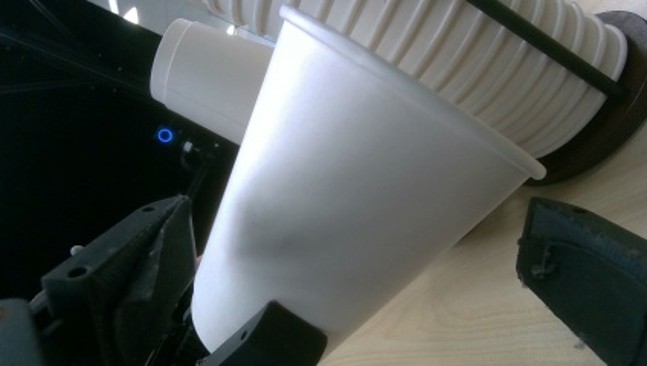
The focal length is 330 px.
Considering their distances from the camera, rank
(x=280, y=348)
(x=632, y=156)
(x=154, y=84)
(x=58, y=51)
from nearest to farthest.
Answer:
(x=280, y=348) → (x=632, y=156) → (x=154, y=84) → (x=58, y=51)

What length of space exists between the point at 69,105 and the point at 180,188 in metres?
0.59

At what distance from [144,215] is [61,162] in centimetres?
179.7

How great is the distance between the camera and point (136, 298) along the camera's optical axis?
61 millimetres

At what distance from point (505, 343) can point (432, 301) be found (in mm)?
76

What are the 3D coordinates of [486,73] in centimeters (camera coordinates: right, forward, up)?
(7.8, 15.7, 5.2)

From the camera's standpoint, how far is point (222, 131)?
0.23 m

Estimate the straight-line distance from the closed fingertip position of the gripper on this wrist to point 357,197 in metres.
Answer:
0.03

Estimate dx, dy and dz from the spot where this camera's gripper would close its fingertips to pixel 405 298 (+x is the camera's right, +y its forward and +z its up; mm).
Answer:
(65, 183, -96)

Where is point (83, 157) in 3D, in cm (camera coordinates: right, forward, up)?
(-108.7, 149.4, 11.4)

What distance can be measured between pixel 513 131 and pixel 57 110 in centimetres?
183.1

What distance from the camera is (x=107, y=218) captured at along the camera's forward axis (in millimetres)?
1523

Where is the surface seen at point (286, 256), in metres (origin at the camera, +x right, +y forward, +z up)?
(-0.011, 0.097, -0.022)

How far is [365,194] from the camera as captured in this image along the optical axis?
0.267 ft

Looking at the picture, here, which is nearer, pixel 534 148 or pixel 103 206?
pixel 534 148

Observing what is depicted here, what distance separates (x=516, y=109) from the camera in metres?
0.17

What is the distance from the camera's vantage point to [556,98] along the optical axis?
162 millimetres

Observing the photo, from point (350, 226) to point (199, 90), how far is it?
0.543ft

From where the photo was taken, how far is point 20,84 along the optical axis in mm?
1397

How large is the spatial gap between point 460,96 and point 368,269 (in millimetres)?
114

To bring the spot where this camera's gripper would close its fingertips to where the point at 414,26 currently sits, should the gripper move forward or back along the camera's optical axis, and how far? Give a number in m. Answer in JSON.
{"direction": "forward", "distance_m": 0.036}

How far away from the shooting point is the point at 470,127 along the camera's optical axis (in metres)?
0.07

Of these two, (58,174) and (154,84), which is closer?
(154,84)

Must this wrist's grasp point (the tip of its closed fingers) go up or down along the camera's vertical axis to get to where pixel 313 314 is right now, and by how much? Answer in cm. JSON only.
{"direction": "down", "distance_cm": 3.5}

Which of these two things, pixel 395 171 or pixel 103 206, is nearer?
pixel 395 171

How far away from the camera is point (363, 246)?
0.09m

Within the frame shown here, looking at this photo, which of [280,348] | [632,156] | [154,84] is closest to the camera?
[280,348]
